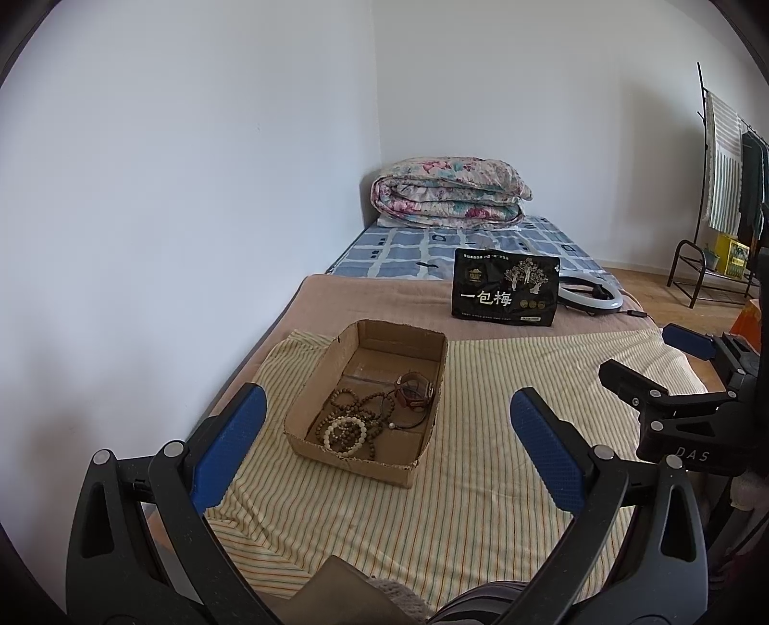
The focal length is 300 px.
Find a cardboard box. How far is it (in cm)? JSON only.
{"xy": [369, 355], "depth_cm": 52.5}
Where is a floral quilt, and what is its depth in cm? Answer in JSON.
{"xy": [450, 192], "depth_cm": 125.0}
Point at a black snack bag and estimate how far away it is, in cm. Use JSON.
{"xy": [500, 287], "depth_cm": 59.6}
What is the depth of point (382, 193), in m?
1.268
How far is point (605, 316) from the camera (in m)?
0.599
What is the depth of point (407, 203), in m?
1.283
